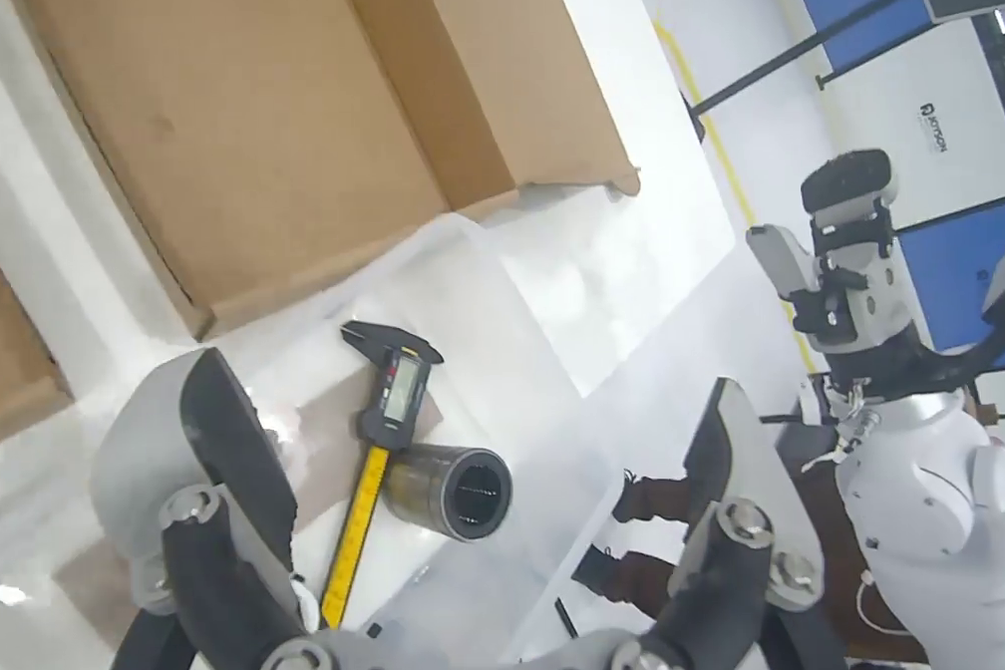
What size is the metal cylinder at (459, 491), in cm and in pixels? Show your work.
Real size ≈ 7.4 cm
Opposite edges: (388, 471), (508, 505)
Size in the image = √((508 - 388)² + (505 - 471)²) = 125 px
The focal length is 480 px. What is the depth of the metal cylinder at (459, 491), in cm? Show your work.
Depth = focal length · real size / size in the image = 480 · 7.4 / 125 = 28.4 cm
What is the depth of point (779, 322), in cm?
242.8
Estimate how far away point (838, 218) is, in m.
0.317
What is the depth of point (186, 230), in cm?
25.7
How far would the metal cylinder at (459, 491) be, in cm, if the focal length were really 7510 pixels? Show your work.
Depth = focal length · real size / size in the image = 7510 · 7.4 / 125 = 444.6 cm
